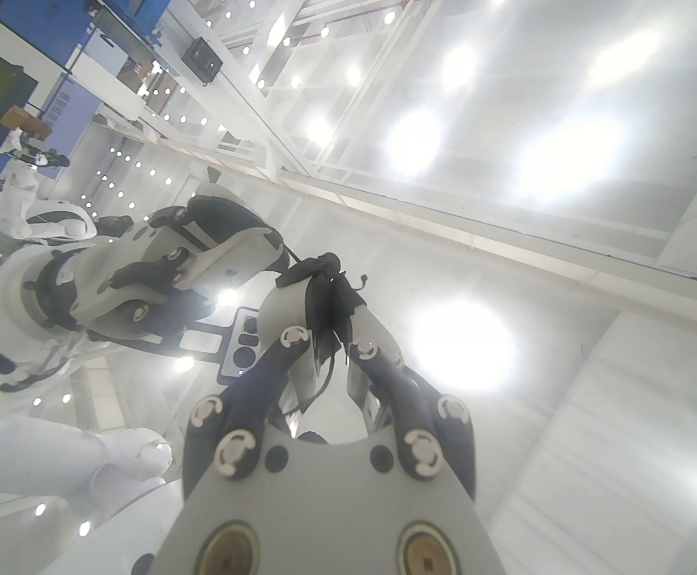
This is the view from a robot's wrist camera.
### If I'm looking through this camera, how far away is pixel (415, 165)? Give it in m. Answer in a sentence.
The estimated depth of pixel (415, 165) from the camera is 4.00 meters.

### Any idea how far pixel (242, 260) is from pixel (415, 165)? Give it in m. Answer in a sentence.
The real-world distance between pixel (242, 260) and pixel (415, 165) is approximately 4.56 meters.

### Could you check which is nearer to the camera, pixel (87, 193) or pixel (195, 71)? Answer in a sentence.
Comparing pixel (87, 193) and pixel (195, 71), the smaller distance from the camera belongs to pixel (195, 71).

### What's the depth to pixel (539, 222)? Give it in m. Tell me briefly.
Measured from the camera, pixel (539, 222) is 3.28 meters away.

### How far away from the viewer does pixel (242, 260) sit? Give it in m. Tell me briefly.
The camera depth at pixel (242, 260) is 0.12 meters.

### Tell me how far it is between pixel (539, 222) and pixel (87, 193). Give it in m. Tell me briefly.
Pixel (539, 222) and pixel (87, 193) sit about 9.10 meters from each other.

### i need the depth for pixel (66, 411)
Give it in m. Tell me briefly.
Pixel (66, 411) is at a depth of 5.03 meters.

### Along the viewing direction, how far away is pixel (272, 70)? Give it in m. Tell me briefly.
The range from the camera to pixel (272, 70) is 5.66 meters.

